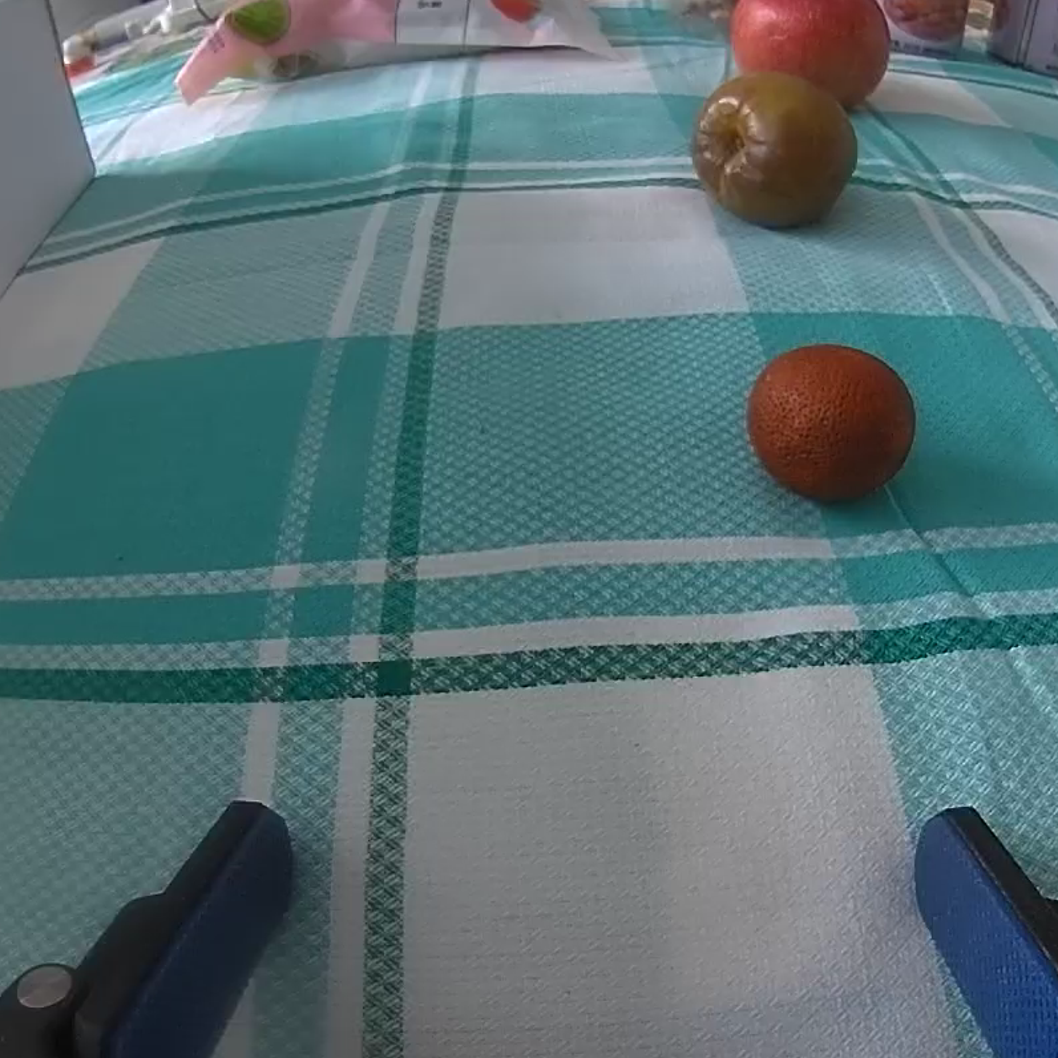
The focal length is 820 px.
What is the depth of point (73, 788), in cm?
11.4
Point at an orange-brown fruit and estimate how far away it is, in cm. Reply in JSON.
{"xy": [832, 420], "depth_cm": 13.5}
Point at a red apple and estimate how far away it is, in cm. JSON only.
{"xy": [824, 31], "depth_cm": 25.4}
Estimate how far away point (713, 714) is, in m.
0.124
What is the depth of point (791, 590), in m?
0.138
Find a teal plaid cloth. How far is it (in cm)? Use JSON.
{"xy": [338, 481], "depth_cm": 15.4}
